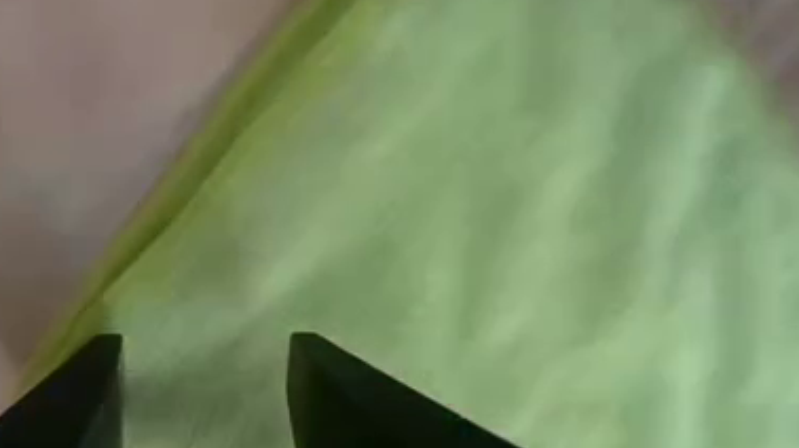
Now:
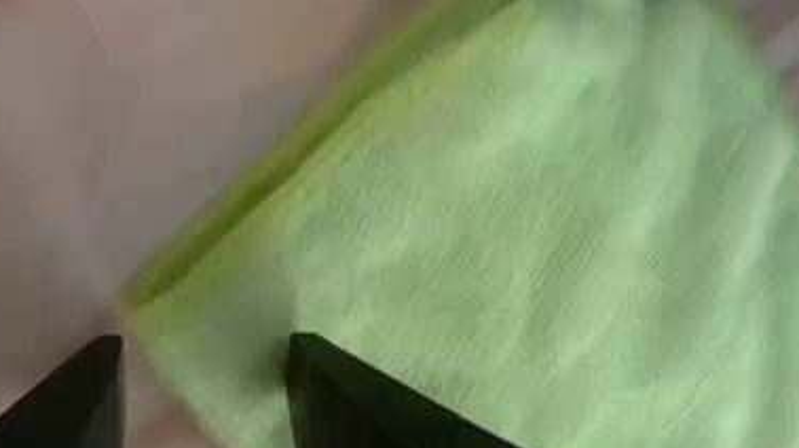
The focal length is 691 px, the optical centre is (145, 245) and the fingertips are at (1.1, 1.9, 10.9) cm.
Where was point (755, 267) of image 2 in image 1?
[694, 205]
